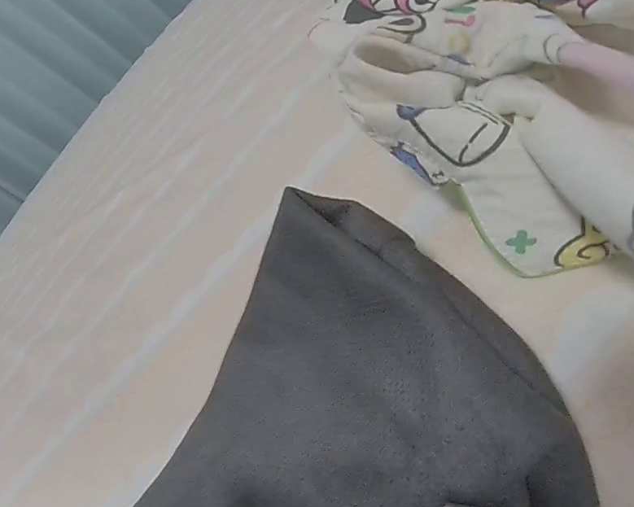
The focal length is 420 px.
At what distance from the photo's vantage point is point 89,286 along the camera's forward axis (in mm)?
322

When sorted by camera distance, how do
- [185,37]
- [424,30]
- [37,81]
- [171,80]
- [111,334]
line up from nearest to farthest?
1. [424,30]
2. [111,334]
3. [171,80]
4. [185,37]
5. [37,81]

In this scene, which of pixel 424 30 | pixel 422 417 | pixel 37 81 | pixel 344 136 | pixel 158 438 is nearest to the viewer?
pixel 422 417

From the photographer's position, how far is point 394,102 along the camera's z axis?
5.17 inches

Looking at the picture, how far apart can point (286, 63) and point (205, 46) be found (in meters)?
0.271

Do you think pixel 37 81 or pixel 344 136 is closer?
pixel 344 136

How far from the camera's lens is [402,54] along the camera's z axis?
0.129 meters

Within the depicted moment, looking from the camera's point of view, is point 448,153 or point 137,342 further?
point 137,342

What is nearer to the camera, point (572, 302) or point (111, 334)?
point (572, 302)

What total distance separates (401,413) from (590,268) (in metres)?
0.070

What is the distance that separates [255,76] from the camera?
34.8 cm

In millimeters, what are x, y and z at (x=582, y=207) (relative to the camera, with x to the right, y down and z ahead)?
(66, -12, 100)

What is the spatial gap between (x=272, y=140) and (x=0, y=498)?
334mm

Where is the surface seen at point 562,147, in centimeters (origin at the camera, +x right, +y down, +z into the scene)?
(6.2, -2.7, 10.1)

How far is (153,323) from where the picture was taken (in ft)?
0.762

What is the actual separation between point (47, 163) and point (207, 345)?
1.353 meters

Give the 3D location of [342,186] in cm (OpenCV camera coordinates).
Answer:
(1.2, -3.1, 20.1)

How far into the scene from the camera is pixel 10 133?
110.5 centimetres

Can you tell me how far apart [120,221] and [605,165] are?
1.172 feet

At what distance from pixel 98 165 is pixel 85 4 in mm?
887

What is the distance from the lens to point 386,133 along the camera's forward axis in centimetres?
13.8

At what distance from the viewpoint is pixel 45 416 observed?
0.251 metres

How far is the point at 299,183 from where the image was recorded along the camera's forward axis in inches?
8.78
